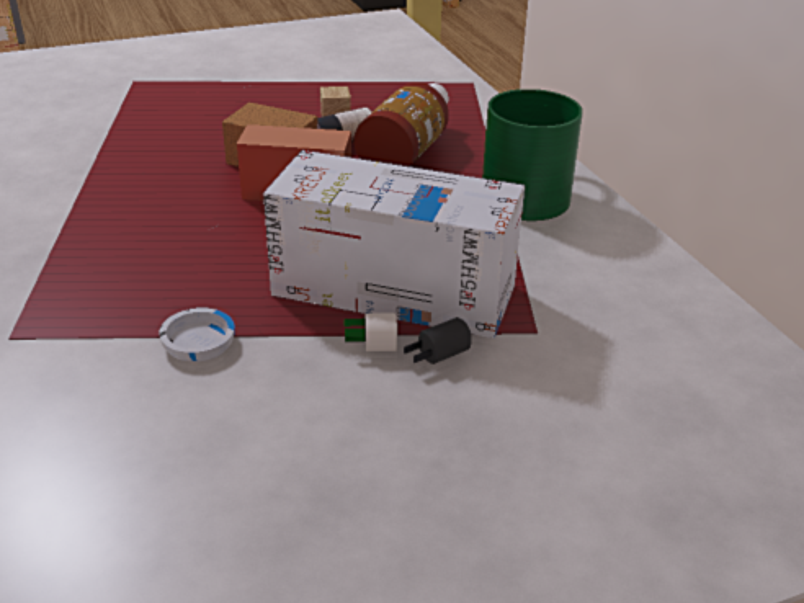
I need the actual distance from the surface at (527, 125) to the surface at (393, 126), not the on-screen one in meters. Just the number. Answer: 0.13
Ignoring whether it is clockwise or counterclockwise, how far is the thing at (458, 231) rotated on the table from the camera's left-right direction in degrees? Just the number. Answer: 17
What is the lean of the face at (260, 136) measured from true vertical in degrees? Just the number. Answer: 89
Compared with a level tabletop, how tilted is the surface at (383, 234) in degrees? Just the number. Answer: 90
